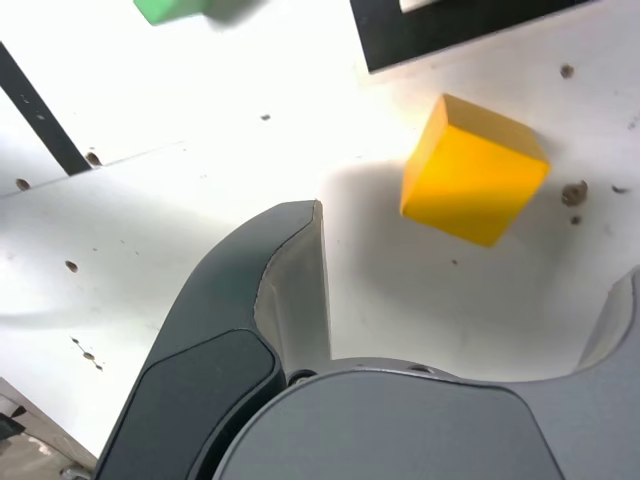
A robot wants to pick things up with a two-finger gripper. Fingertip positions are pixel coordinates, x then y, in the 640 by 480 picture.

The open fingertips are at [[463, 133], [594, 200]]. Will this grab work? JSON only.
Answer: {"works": false, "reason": "finger_hits_object"}

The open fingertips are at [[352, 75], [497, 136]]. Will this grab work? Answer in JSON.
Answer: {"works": false, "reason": "finger_hits_object"}

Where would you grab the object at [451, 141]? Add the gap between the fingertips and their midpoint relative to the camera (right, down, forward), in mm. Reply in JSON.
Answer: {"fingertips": [[383, 138], [552, 170]], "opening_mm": 72, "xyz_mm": [64, -37, 166]}

